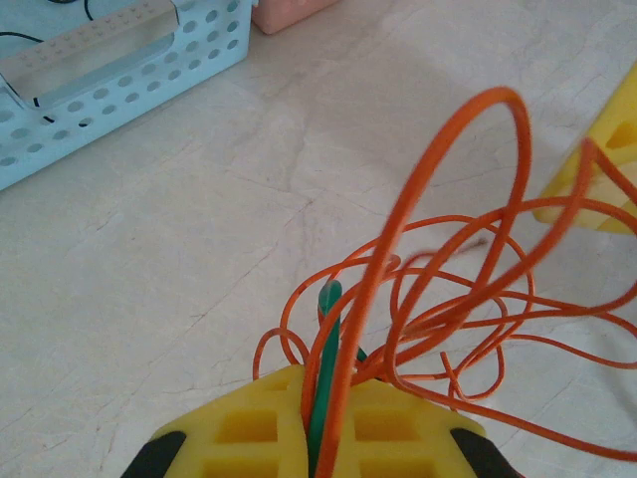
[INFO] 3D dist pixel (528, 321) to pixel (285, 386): 9.0 inches
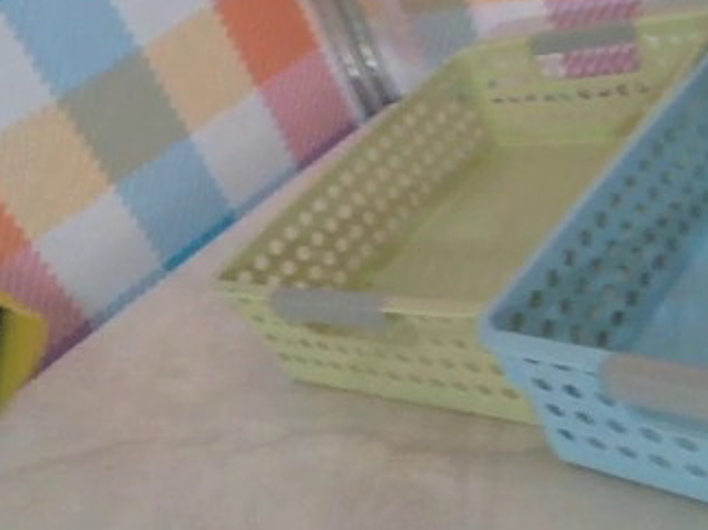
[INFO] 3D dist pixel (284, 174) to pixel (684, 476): 24.7 inches
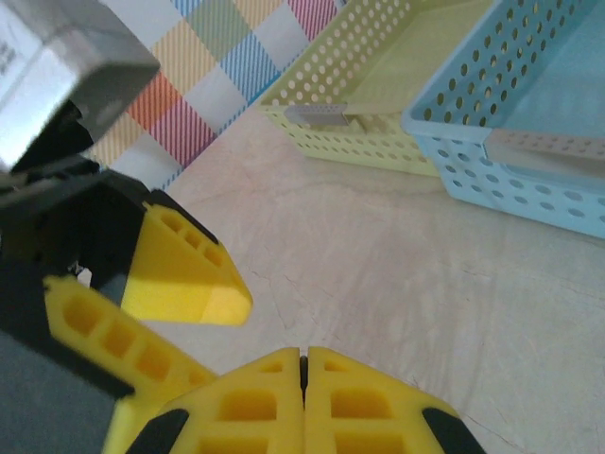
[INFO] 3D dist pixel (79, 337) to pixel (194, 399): 1.8 inches
